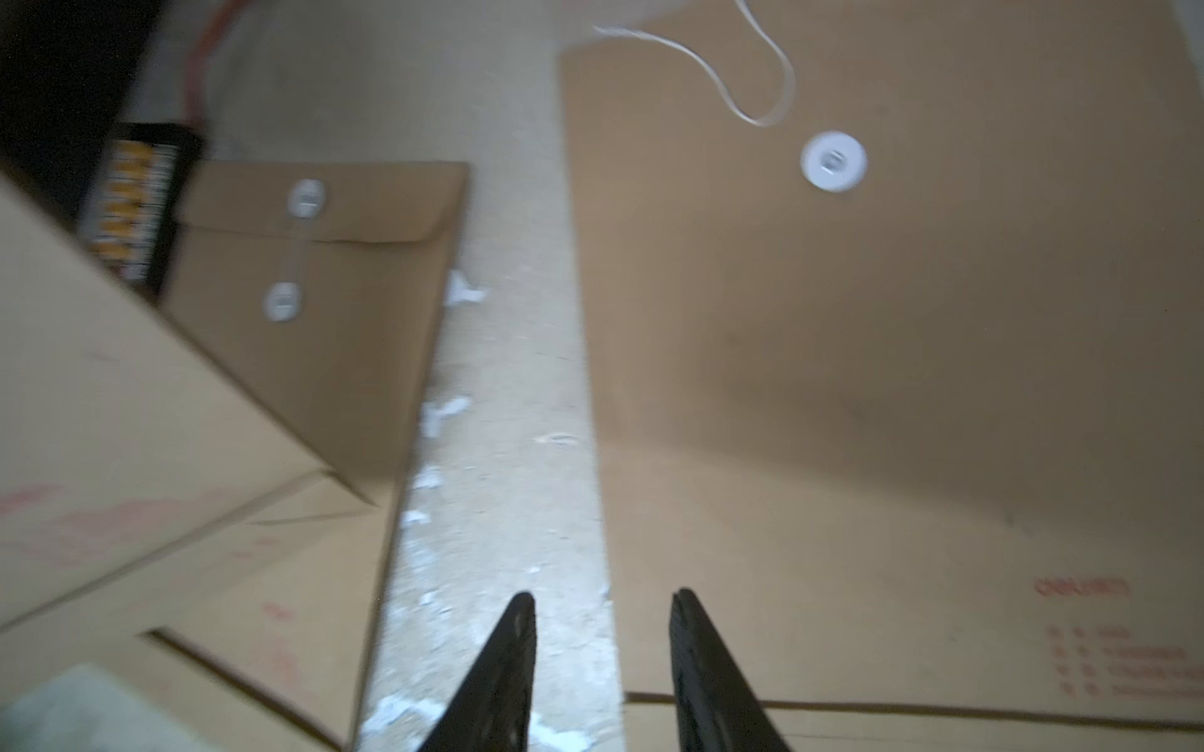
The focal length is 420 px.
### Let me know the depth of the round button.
0.185m

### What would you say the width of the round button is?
0.027m

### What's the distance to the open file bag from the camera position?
0.167m

